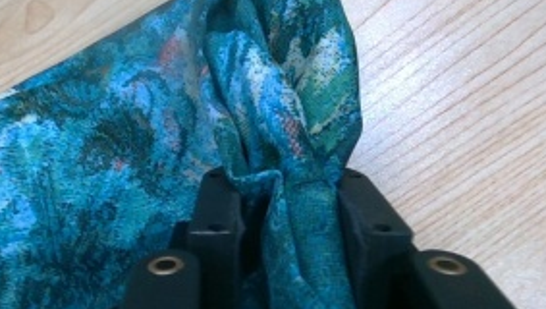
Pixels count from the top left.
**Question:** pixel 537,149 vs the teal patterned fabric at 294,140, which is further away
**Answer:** pixel 537,149

